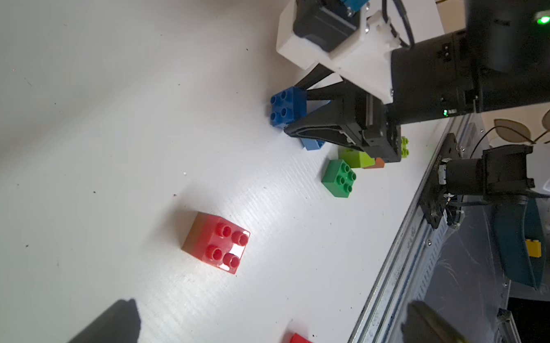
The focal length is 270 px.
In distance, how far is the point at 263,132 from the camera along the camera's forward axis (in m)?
0.28

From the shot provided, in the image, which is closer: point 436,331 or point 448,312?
point 436,331

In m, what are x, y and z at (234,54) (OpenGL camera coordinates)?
(-0.038, 0.104, -0.255)

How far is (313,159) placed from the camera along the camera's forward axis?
31.9 cm

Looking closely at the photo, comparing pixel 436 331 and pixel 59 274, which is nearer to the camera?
pixel 436 331

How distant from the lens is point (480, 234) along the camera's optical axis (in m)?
0.68

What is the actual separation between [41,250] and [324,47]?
220 millimetres

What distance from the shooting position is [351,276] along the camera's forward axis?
1.177 ft

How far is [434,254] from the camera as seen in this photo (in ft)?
1.66

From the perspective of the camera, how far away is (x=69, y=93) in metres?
0.18

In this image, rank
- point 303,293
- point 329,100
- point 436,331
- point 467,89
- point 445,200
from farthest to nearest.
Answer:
point 445,200, point 303,293, point 329,100, point 467,89, point 436,331

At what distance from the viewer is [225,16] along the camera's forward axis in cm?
25.0

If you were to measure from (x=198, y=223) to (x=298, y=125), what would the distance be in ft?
0.41

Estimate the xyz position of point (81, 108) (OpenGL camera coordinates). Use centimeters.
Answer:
(-13.0, 4.0, -18.0)

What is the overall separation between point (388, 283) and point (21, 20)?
0.47 m

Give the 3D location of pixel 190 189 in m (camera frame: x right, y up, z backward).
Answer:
(-0.070, -0.013, -0.227)

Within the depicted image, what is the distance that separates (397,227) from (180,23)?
39.7 cm

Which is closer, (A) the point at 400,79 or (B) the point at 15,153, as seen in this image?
(B) the point at 15,153

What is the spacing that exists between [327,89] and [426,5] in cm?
43.1

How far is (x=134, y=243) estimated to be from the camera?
0.20 meters

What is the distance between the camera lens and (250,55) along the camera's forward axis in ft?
0.88

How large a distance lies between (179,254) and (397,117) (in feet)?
0.69

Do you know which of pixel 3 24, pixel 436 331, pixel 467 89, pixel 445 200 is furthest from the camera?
pixel 445 200
